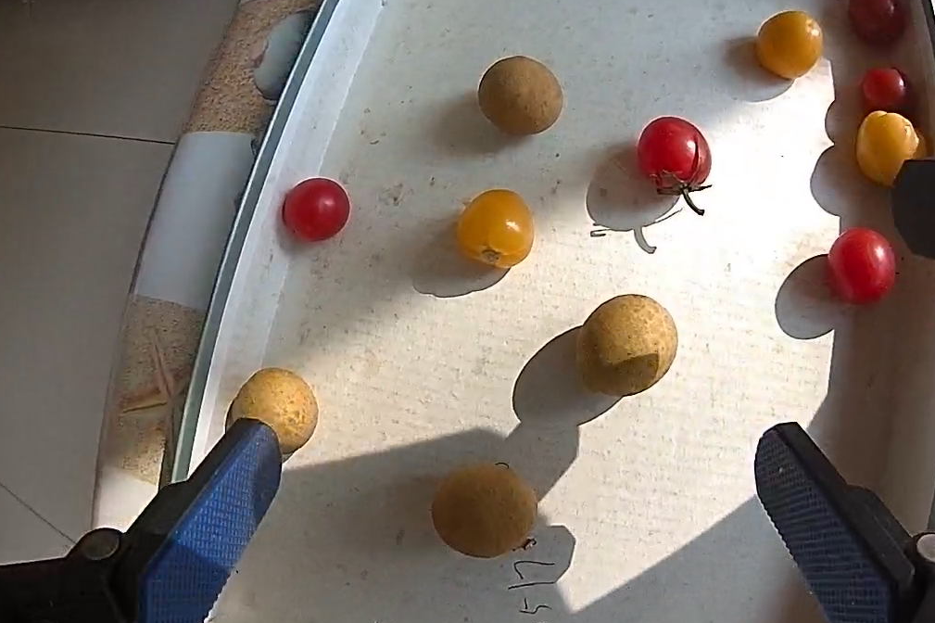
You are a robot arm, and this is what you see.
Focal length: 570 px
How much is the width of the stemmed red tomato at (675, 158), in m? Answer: Approx. 0.022m.
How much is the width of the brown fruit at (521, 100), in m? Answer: Approx. 0.025m.
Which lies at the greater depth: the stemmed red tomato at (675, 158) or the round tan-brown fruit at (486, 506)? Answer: The stemmed red tomato.
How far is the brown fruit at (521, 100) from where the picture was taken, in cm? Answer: Approx. 16.3cm.
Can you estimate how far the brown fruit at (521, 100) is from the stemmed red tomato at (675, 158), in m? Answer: Approx. 0.048m.
